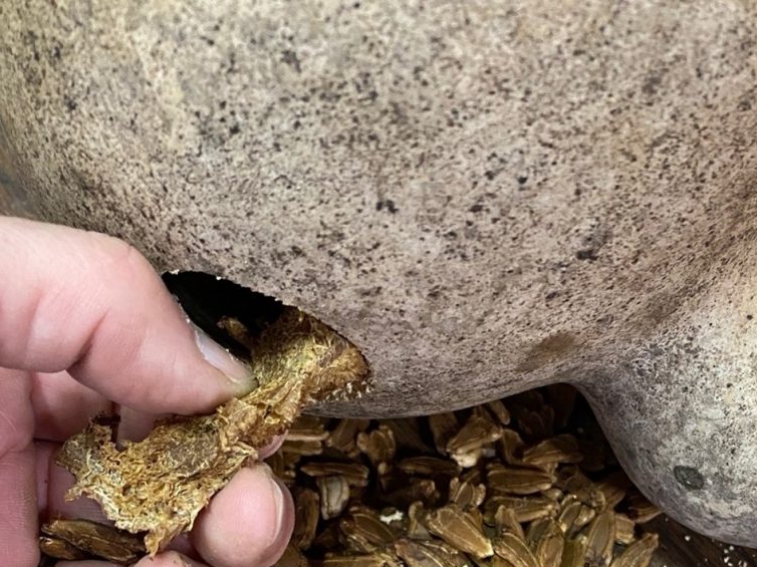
**How far is the dried seed located at (97, 540) from me, looking through this camera? Answer in centimeters.**
27.5 centimeters

**how big is the dried seed located at (97, 540) lengthwise
Answer in centimeters.**
1.8 centimeters

